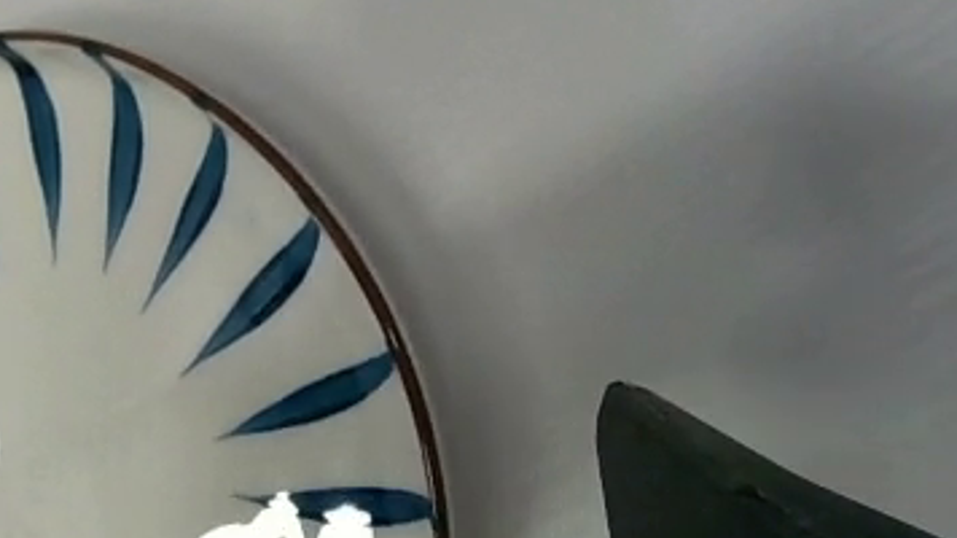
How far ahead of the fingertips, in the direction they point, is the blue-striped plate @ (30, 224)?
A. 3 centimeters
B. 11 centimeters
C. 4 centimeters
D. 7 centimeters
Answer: D
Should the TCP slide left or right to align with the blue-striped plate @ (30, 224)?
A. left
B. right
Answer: A
